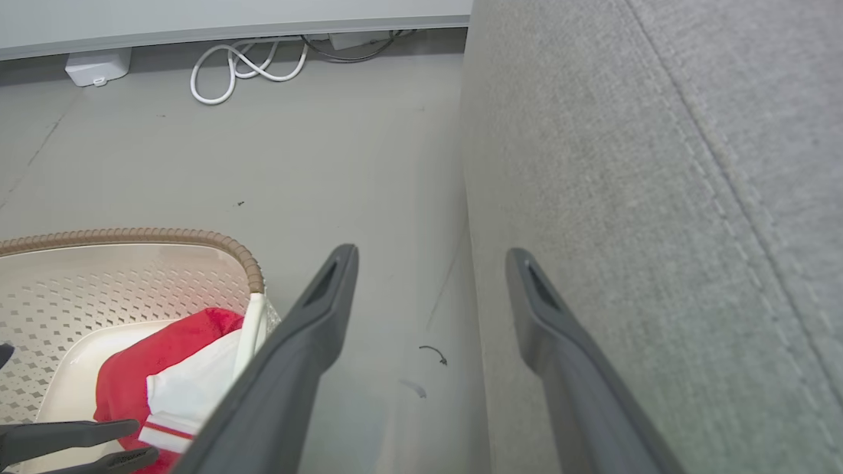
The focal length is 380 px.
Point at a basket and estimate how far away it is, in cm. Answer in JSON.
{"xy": [101, 235], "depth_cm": 28.5}
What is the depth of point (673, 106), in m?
0.115
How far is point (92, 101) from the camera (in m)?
0.613
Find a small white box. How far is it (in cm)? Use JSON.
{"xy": [98, 67], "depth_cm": 62.4}
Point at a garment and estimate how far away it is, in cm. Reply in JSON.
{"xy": [147, 372], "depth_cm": 33.0}
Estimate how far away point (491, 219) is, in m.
0.242
